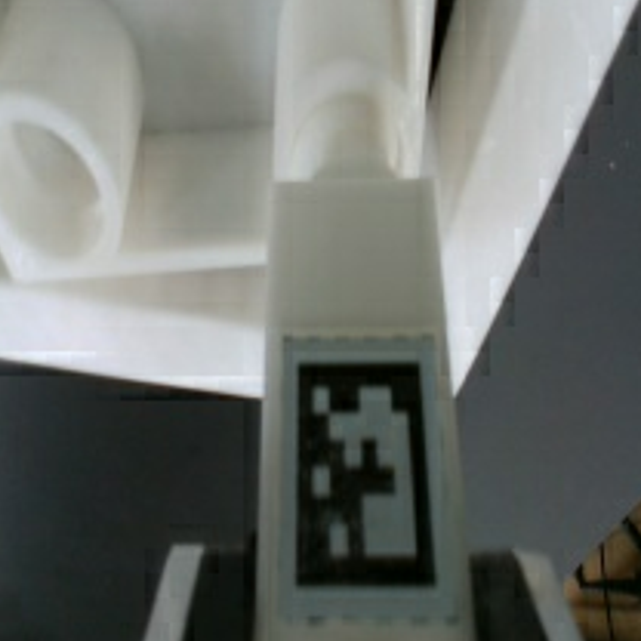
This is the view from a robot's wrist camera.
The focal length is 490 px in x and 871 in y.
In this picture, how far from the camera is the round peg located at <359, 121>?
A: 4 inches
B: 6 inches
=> A
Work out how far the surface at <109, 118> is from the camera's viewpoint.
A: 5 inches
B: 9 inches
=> A
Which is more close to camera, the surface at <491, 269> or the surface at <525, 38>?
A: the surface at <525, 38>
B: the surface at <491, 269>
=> A
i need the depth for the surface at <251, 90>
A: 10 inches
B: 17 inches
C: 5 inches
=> C
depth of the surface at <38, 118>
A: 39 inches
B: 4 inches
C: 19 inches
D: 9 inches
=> B
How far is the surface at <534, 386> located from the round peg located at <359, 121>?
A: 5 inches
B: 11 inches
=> A
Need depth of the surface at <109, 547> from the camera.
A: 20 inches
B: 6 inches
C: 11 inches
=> C
